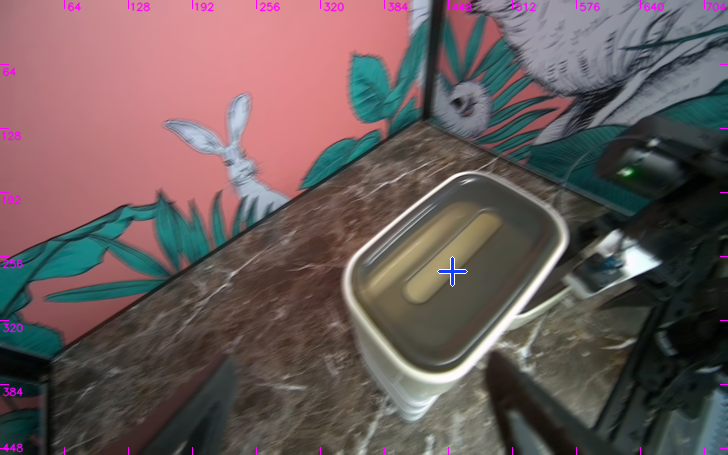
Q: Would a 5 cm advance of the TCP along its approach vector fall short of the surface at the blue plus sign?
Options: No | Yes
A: Yes
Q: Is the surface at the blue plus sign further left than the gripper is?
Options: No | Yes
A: No
